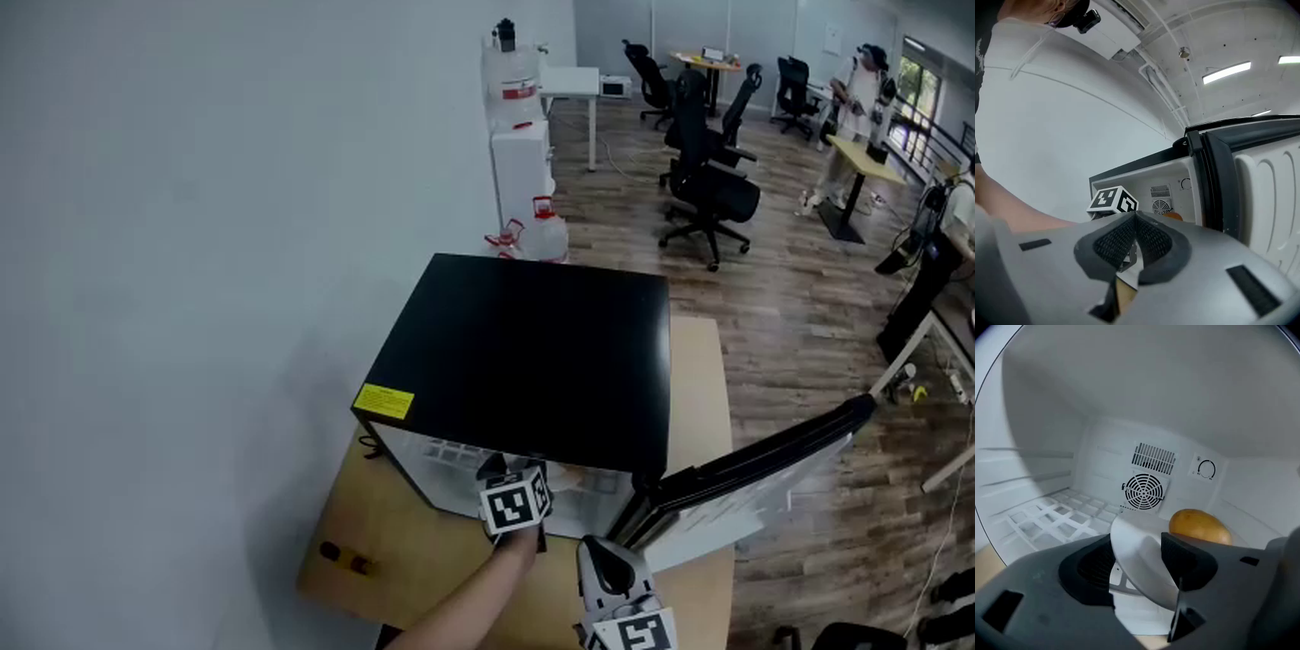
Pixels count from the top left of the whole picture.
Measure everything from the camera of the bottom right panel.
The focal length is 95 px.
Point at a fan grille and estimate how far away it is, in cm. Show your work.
Position in the image: (1144, 492)
Opposite edges: (1126, 497), (1161, 484)
Size in pixels = sqrt((1161 - 1126)^2 + (497 - 484)^2) = 37 px
Actual size ≈ 7.4 cm
Distance = focal length * actual size / size in pixels = 95 * 7.4 / 37 = 19.0 cm
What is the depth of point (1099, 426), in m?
0.171
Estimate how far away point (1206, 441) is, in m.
0.153
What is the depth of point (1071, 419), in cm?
13.3
